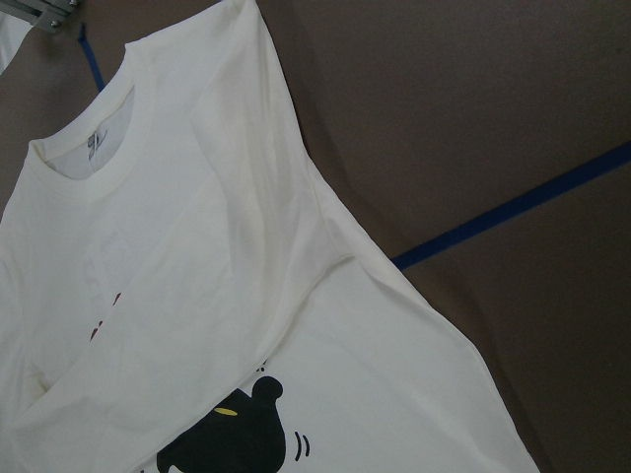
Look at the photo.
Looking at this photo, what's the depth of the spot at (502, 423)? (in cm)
27.7
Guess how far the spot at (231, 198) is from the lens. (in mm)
375
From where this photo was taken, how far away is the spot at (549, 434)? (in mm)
266
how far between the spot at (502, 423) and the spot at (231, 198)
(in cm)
25.3
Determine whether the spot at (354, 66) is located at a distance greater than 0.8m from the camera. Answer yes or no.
no
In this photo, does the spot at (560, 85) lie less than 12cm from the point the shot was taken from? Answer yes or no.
no
